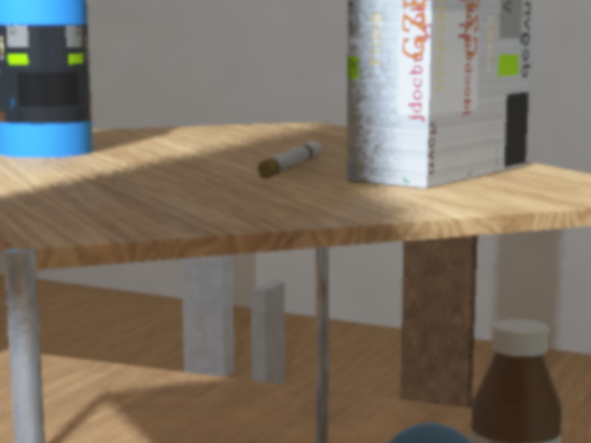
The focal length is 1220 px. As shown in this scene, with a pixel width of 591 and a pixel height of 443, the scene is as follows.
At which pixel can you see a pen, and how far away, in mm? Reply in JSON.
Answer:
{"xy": [288, 160], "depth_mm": 510}

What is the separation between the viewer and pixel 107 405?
38.96 inches

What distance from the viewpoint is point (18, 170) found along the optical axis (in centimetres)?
51.3

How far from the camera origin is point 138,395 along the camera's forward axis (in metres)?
1.018

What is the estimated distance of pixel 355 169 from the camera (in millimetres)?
479

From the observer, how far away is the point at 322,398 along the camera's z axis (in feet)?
2.548
